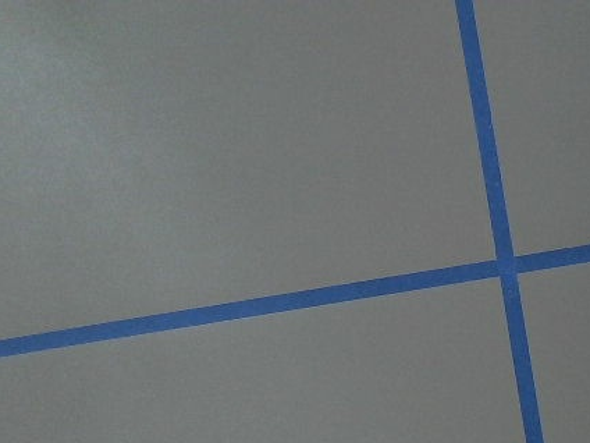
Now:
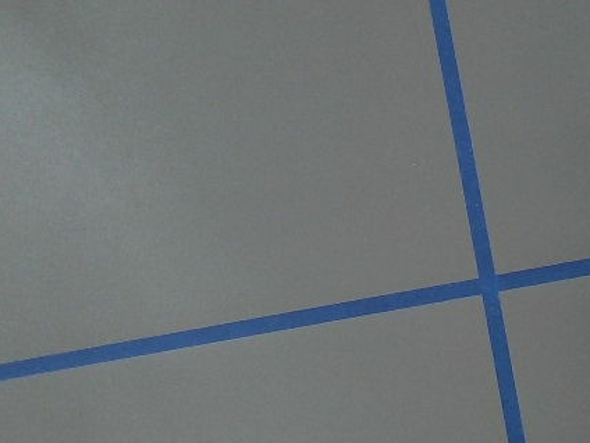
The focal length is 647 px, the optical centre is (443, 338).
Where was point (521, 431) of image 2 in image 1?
[537, 418]
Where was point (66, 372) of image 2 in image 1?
[67, 349]
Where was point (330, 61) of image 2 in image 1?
[346, 31]
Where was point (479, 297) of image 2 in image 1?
[497, 279]
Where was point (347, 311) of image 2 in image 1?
[360, 291]
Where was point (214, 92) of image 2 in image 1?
[225, 61]
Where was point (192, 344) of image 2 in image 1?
[199, 323]
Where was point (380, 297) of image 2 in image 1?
[394, 277]
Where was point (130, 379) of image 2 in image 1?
[134, 358]
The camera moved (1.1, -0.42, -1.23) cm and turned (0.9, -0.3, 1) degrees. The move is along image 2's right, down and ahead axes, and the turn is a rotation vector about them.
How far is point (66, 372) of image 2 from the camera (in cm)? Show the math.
In image 1: (67, 349)
Lens distortion: small
Corrected for the turn = (67, 349) rotated by (-0.9, 0.3, -1) degrees = (72, 366)
Shift in x = 72 - 66 = 6 px, too small to triangulate
Depth ≈ 39.7 cm
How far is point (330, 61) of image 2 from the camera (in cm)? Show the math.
In image 1: (346, 31)
Lens distortion: small
Corrected for the turn = (346, 31) rotated by (-0.9, 0.3, -1) degrees = (345, 45)
Shift in y = 45 - 61 = -16 px
Pixels from centre = 45 - 338 = -293 px
Depth = (focal length * move down - pixels from centre * move ahead) / shift = (647 * (-0.42) - (-293) * (-1.23)) / (-16) = (-271.74 - 360.39) / (-16) = -632.13 / (-16) = 39.5 cm
